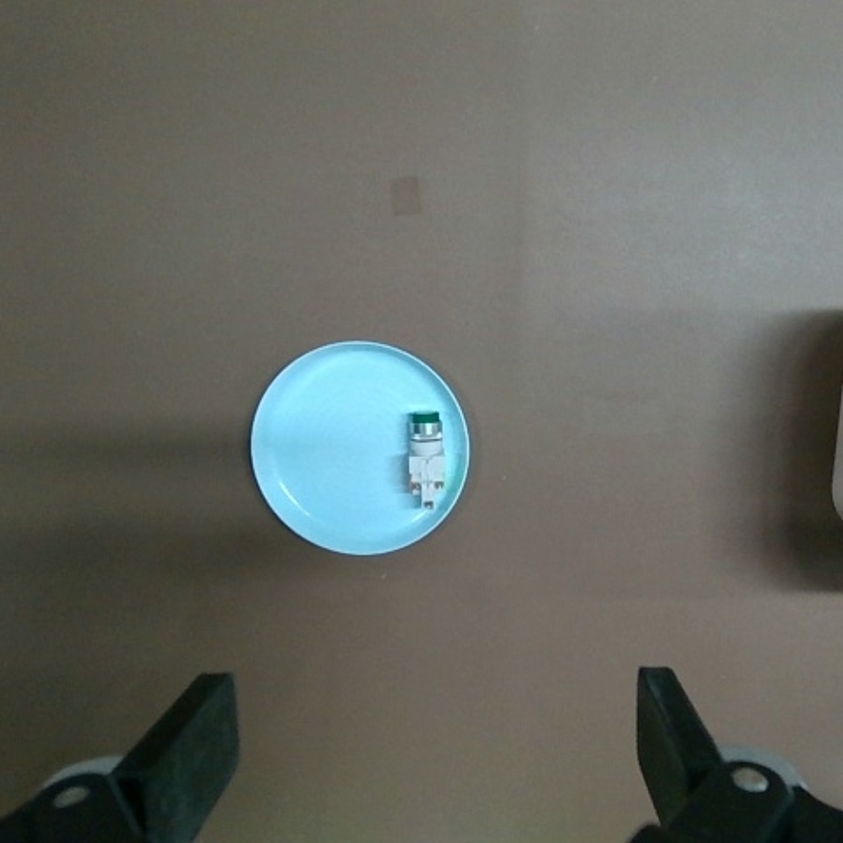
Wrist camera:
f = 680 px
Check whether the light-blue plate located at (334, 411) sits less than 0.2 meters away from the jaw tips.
No

